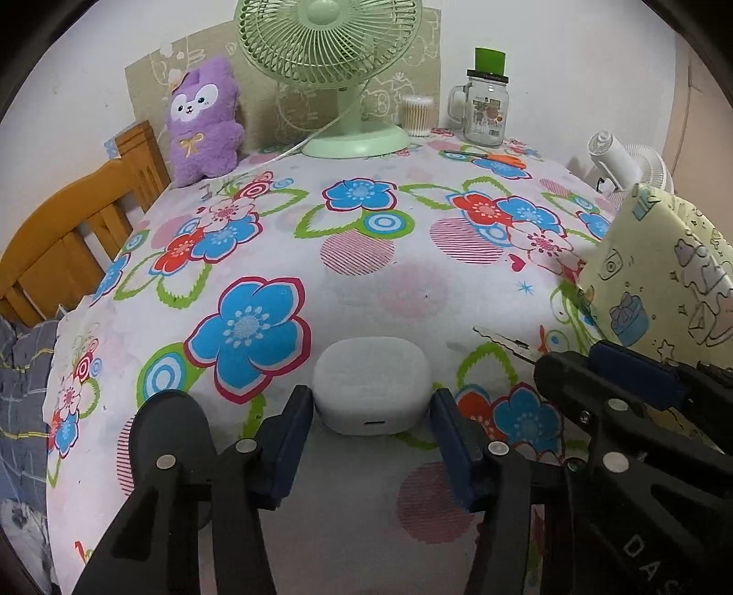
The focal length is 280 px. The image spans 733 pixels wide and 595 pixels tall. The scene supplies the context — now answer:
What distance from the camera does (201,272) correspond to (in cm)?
19.9

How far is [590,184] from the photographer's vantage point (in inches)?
24.81

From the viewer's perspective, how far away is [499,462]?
0.222 feet

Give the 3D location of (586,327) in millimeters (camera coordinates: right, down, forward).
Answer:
(145, 5, 148)

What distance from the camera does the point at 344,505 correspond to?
0.327ft

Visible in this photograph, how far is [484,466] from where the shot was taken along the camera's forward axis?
2.77 inches

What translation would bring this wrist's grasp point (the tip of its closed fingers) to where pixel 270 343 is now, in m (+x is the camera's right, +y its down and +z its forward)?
(-0.056, -0.021, 0.023)

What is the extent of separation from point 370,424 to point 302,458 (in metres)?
0.04

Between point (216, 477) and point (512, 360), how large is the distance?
145 mm

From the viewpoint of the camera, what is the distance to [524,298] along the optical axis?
166 mm

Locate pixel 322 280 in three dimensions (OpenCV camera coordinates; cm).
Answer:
(-3.1, -2.6, 18.3)

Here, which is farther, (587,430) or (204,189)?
(204,189)

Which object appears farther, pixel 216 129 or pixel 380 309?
pixel 216 129

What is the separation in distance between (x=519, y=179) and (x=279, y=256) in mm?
310

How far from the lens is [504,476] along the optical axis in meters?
0.06

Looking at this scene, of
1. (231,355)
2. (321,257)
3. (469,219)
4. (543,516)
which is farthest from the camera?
(469,219)

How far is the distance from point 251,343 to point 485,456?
5.29 inches

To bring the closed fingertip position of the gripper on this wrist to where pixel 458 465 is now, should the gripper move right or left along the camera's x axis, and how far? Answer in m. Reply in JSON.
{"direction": "right", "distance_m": 0.028}

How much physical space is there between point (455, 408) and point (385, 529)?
2.33 inches

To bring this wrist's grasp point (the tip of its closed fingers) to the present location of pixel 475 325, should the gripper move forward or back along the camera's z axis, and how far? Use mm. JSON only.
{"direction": "forward", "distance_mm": 24}

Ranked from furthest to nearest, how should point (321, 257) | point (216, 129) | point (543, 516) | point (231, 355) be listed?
1. point (216, 129)
2. point (321, 257)
3. point (231, 355)
4. point (543, 516)

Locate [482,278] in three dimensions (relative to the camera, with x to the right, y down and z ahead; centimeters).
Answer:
(7.6, -2.8, 17.9)

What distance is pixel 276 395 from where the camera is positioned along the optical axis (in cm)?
13.3

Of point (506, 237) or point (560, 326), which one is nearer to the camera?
point (560, 326)

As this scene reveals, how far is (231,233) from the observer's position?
23.2 cm

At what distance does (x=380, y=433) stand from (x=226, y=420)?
0.08m

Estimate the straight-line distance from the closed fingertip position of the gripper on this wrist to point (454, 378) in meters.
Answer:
0.04
